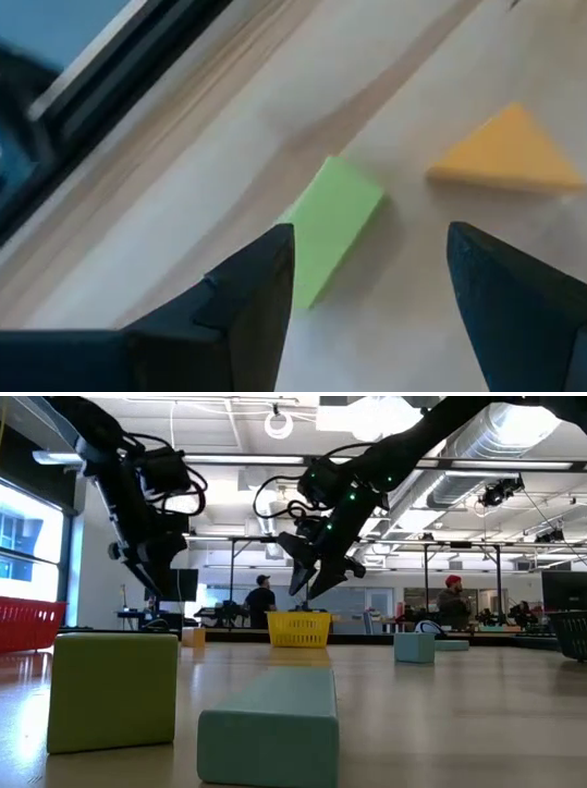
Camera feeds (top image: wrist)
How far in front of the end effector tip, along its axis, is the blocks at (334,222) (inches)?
2.6 in.
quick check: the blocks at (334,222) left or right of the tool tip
Left.
